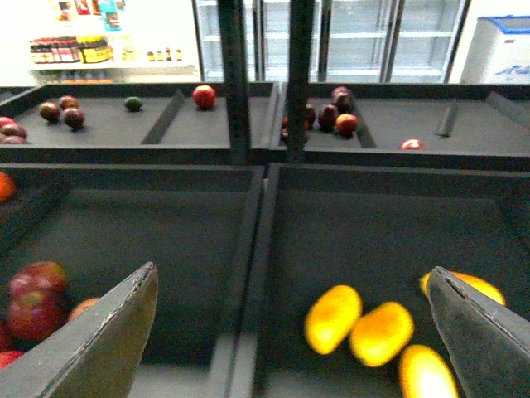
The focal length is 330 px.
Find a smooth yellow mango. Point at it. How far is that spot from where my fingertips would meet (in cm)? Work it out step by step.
Where the fingertips would meet: at (290, 276), depth ≈ 10.0 cm
Smooth yellow mango: at (330, 319), depth ≈ 47.6 cm
Ahead = object depth − fingertip depth = 47.6 − 10.0 = 37.6 cm
Right of the fingertips ≈ 8.6 cm
Down from the fingertips ≈ 14.7 cm
Total distance = √(ahead² + right² + down²) = √(37.6² + 8.6² + 14.7²) = 41.3 cm
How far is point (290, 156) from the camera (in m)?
0.846
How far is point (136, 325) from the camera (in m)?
0.085
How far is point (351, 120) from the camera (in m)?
1.073
